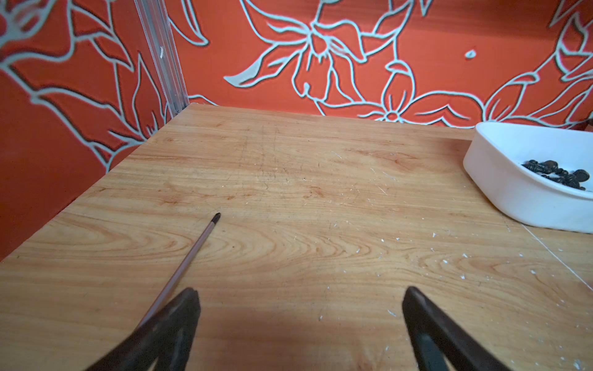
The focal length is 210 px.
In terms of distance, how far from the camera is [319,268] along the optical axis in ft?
0.656

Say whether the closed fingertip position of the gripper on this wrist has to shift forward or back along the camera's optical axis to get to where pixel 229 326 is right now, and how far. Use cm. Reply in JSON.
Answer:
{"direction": "forward", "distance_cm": 6.5}

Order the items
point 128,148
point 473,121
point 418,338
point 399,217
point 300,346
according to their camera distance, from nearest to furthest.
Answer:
point 418,338 → point 300,346 → point 399,217 → point 128,148 → point 473,121

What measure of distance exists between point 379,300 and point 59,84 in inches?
17.02

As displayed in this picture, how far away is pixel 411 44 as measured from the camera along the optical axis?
0.414 metres

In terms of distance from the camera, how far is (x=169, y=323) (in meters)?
0.075

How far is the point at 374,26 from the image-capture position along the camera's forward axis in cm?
40.0

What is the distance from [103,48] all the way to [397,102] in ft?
1.788

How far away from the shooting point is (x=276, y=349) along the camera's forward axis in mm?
152

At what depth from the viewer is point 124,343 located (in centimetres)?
6.4

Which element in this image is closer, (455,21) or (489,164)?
(489,164)

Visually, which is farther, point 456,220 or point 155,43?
point 155,43

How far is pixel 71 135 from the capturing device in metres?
0.277

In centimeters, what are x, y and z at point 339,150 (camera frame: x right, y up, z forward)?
(6.9, 4.7, 36.4)

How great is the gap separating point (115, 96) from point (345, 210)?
39.9cm

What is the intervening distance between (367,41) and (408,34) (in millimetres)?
79

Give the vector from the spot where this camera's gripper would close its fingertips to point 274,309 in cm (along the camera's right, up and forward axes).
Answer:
(-2.1, -5.0, 7.5)

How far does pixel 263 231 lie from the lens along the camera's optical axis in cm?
22.7

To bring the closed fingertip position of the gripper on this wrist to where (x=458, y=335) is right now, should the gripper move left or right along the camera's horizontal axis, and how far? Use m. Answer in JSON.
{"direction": "right", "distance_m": 0.051}

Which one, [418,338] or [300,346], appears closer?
[418,338]

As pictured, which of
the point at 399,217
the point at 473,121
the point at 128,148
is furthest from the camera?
the point at 473,121

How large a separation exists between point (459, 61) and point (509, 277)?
0.404m

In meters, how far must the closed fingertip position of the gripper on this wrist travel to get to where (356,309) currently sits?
0.107

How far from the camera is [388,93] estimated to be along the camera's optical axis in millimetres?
468

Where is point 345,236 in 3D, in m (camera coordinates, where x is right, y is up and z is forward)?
(0.050, -0.059, 0.230)

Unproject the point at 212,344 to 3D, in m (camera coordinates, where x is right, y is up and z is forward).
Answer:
(-0.064, -0.113, 0.151)

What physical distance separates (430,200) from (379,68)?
0.961 ft
